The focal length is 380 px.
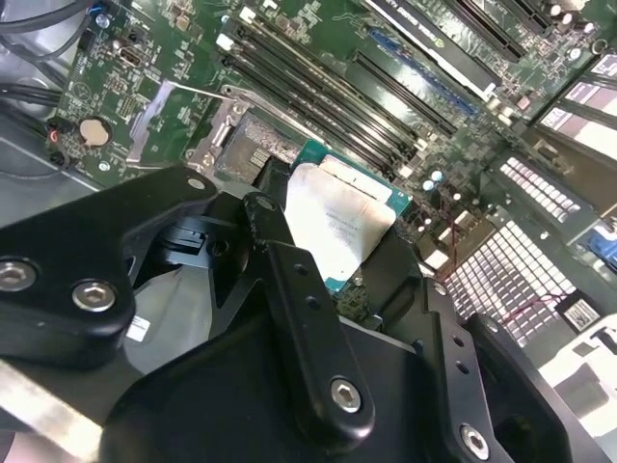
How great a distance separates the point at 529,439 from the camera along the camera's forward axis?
3.54 inches

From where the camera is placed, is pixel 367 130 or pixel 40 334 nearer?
pixel 40 334

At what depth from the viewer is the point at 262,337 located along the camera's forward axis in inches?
3.04

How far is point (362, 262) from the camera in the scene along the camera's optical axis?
0.158 meters

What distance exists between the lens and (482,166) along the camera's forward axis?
290 millimetres

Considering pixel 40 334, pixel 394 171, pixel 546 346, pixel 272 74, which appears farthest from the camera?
pixel 394 171

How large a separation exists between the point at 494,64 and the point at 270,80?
15.1 cm

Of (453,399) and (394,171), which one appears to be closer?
(453,399)

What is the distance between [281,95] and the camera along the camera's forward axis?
0.870 feet

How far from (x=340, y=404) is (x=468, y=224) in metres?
0.266

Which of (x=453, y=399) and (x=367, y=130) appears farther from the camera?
(x=367, y=130)

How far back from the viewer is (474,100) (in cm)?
20.2

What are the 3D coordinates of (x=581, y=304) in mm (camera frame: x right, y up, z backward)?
(133, -36, -182)

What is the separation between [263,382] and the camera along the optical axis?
68 mm

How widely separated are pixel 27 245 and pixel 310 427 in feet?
0.187

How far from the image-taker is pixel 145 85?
26.4cm

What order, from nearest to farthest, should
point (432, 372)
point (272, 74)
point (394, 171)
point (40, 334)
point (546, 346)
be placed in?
1. point (40, 334)
2. point (432, 372)
3. point (546, 346)
4. point (272, 74)
5. point (394, 171)

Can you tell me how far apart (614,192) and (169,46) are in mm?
273

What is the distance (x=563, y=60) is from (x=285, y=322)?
0.926 ft

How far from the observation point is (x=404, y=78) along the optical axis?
0.852ft

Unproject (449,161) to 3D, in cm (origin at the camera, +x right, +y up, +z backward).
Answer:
(10.8, 5.1, -28.9)

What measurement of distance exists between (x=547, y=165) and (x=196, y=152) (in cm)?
22.7

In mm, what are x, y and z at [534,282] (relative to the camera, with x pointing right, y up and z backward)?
(135, -32, -225)
